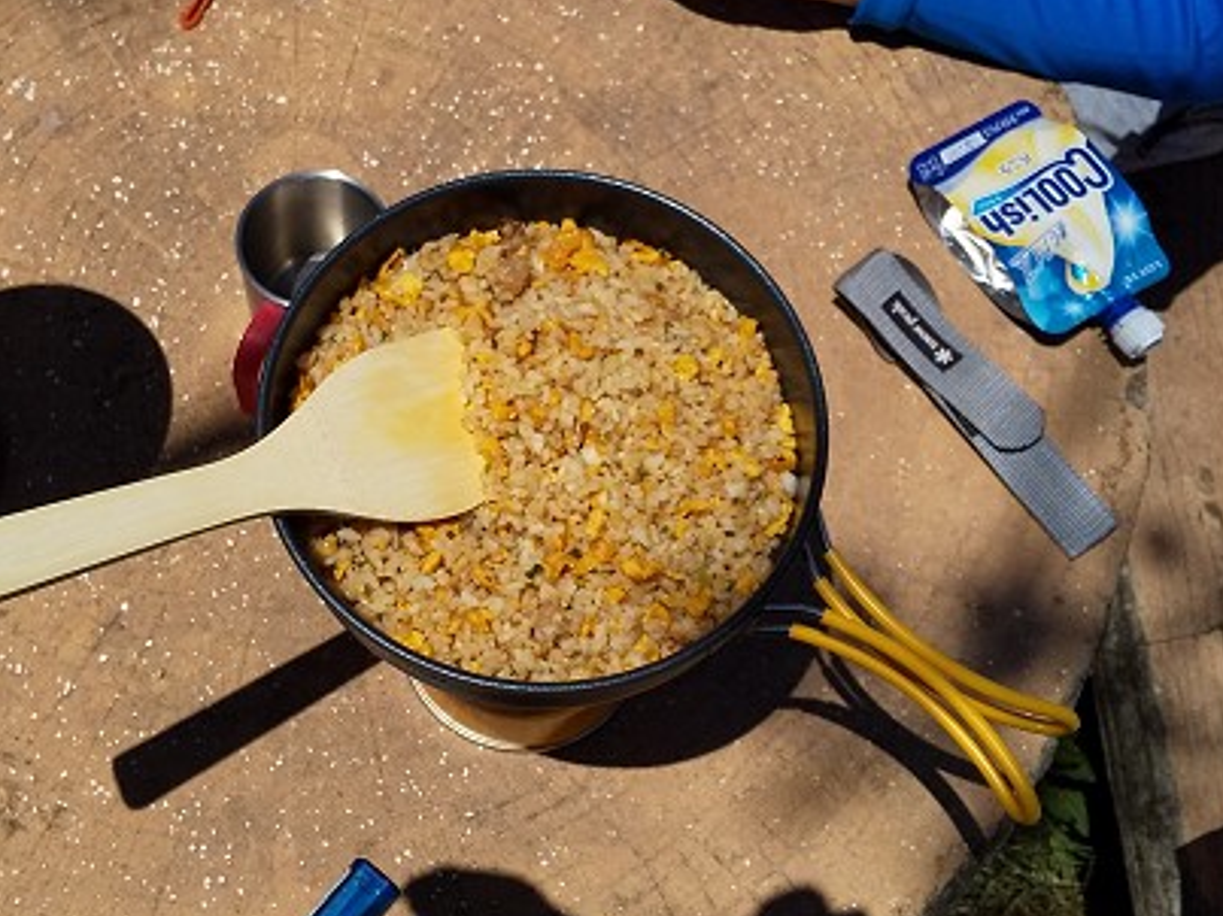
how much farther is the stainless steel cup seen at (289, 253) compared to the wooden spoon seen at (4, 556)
18 centimetres
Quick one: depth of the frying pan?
66 centimetres
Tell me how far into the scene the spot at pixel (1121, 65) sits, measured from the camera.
89 centimetres
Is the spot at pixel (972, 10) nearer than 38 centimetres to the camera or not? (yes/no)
no
